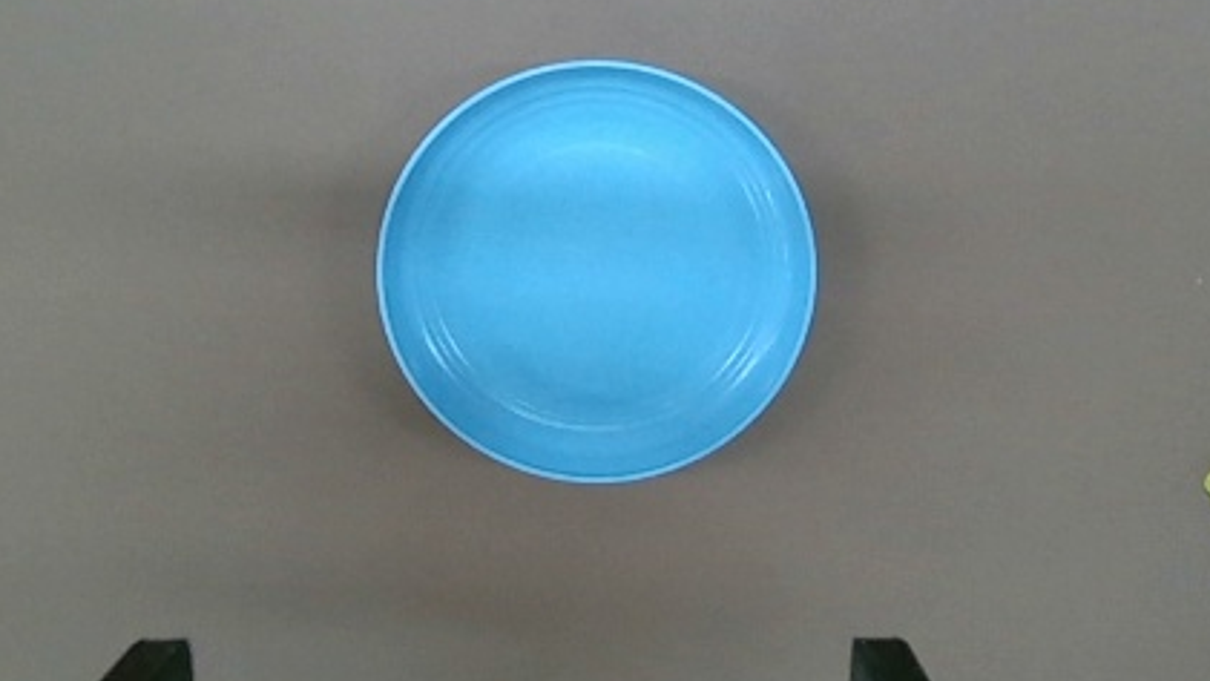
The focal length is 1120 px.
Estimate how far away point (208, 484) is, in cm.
54.9
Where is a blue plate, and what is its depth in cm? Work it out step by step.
Position in the image: (596, 260)
Endpoints: (377, 271), (814, 271)
Size in pixels = 814 - 377 = 437 px
Physical size: about 19.6 cm
Depth = focal length * physical size / size in pixels = 1120 * 19.6 / 437 = 50.2 cm
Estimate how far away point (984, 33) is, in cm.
49.9
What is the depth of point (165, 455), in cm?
54.5
